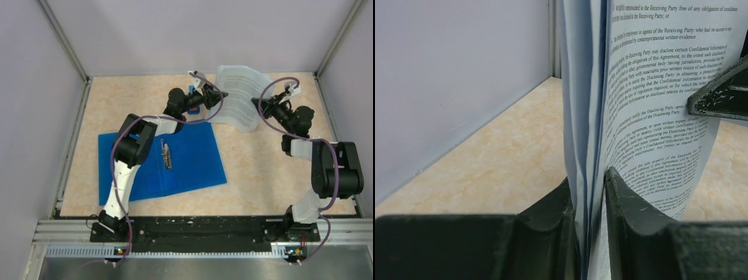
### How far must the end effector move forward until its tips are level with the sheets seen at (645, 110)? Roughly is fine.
5 centimetres.

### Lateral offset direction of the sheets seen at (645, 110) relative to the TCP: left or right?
Right.

